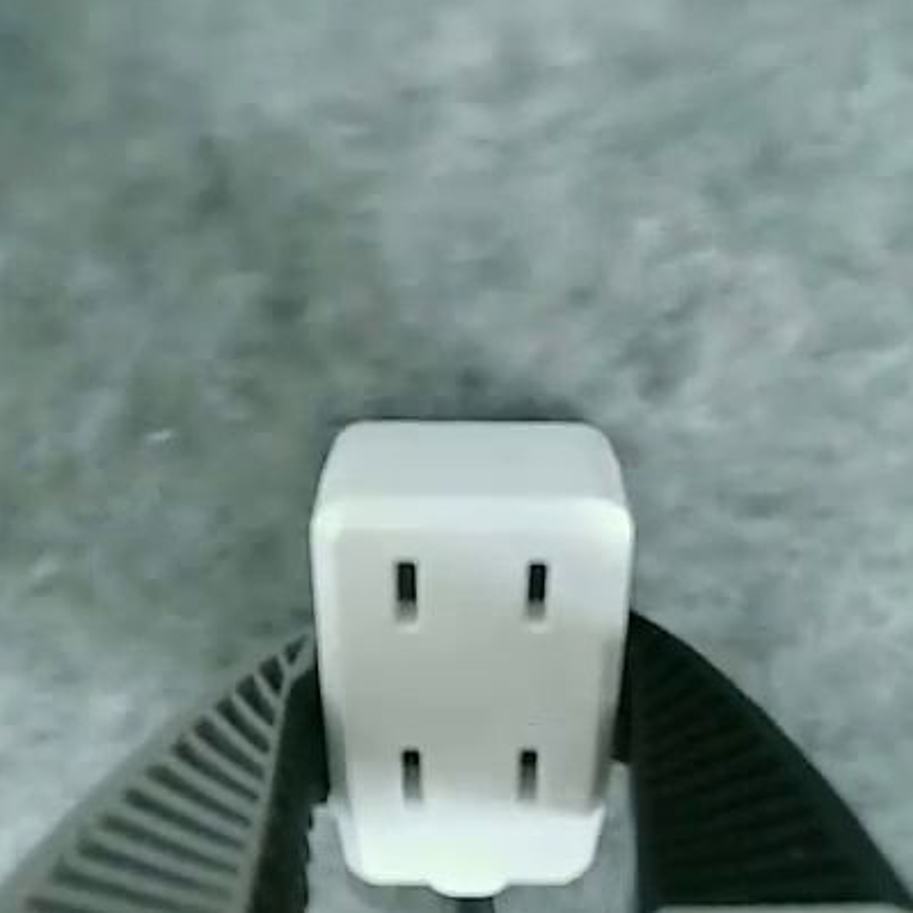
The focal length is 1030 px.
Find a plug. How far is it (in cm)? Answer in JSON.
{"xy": [470, 543], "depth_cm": 9.8}
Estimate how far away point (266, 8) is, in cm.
9.3
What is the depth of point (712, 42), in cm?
9.7
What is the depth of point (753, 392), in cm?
11.4
